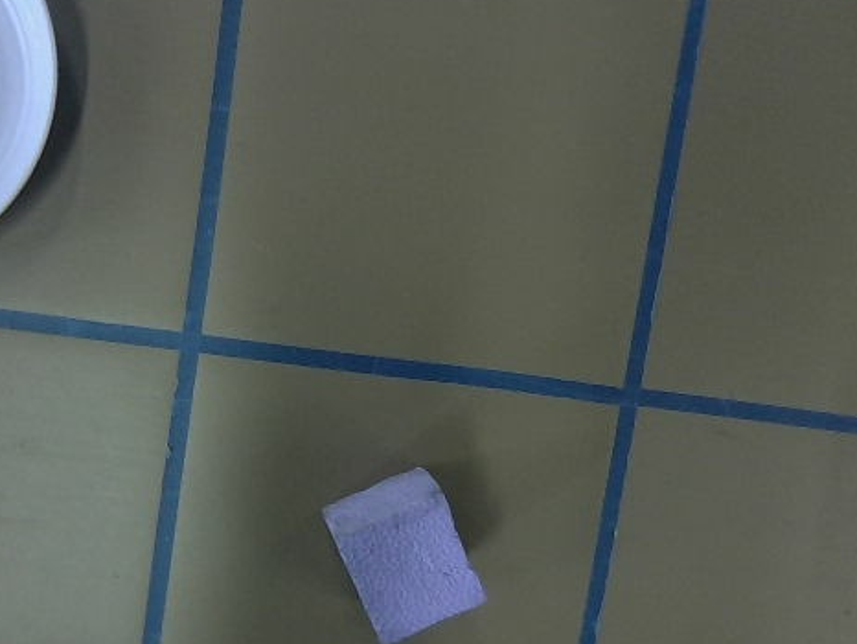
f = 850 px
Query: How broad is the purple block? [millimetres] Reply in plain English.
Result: 54 mm
